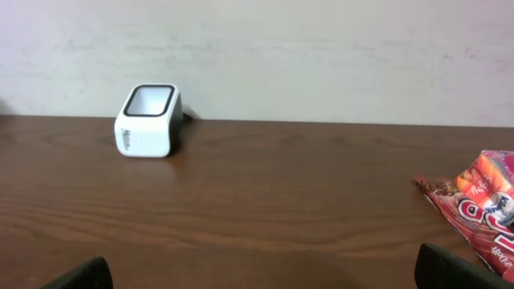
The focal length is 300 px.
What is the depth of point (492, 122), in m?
0.561
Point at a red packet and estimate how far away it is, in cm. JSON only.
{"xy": [504, 251], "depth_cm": 28.8}
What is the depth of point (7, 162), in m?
0.481
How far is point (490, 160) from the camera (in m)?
0.343
